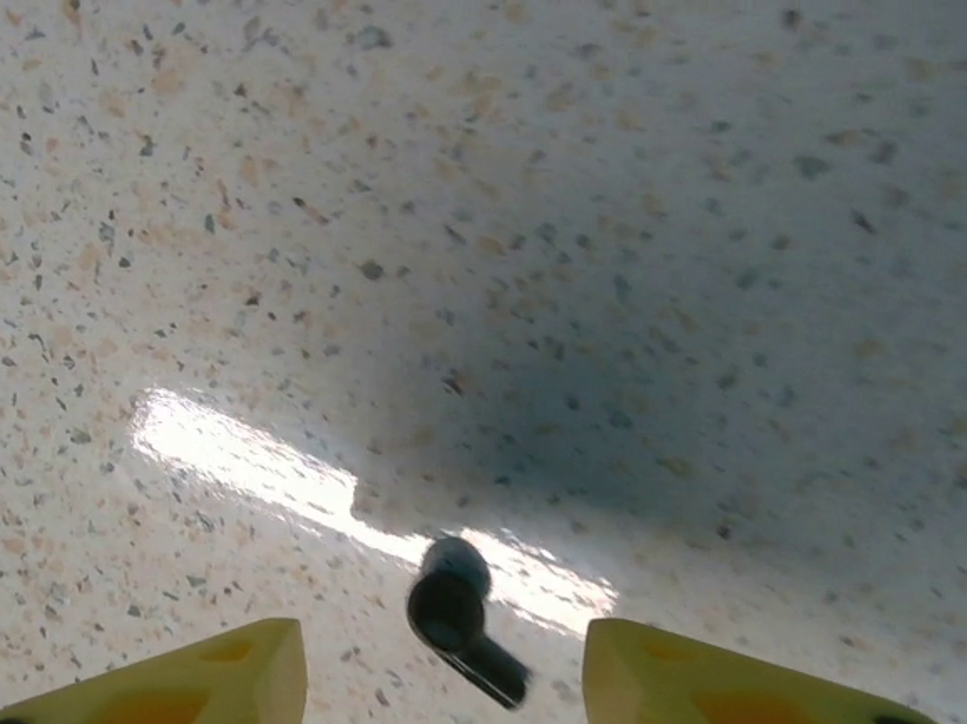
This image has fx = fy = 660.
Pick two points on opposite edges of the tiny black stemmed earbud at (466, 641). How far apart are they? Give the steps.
Real size ~ 3.0 cm
Endpoints: (430, 548), (487, 694)
Size in the image = sqrt((487 - 430)**2 + (694 - 548)**2) = 157 px
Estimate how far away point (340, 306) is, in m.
0.12
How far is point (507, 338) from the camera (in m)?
0.11
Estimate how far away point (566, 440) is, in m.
0.12
